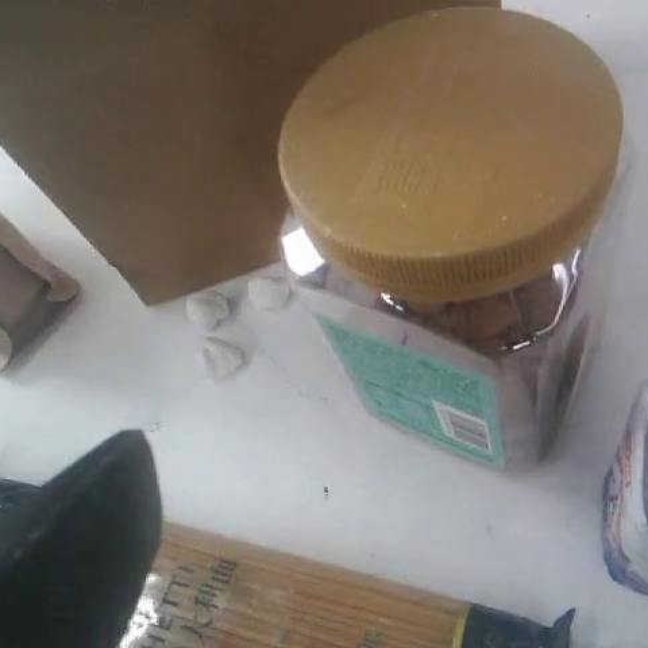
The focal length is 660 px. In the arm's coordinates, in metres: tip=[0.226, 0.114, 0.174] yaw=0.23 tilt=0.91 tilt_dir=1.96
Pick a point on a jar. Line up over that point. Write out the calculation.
Jar: at (448, 149)
Spot straight below the gripper: (463, 595)
Error right in the image: about 0.012 m, ignoring height (the point only appears left of the landing spot because of the viewpoint)
Error up in the image: about 0.095 m
Image right, in the arm's axes = (cos(yaw), sin(yaw)) = (cos(0.23), sin(0.23)) = (0.974, 0.228)
Image up, in the arm's axes = (-sin(yaw), cos(yaw)) = (-0.228, 0.974)
Move = error right * image right + error up * image up = 0.012 * (0.974, 0.228) + 0.095 * (-0.228, 0.974) = (-0.010, 0.095) m
New position = tip + move = (0.226, 0.114) + (-0.010, 0.095) = (0.216, 0.209) m
Distance to move = sqrt((-0.010)^2 + 0.095^2) = 0.096 m
Lined up to begin with (within 0.02 m)? 0.096 >= 0.02, so no
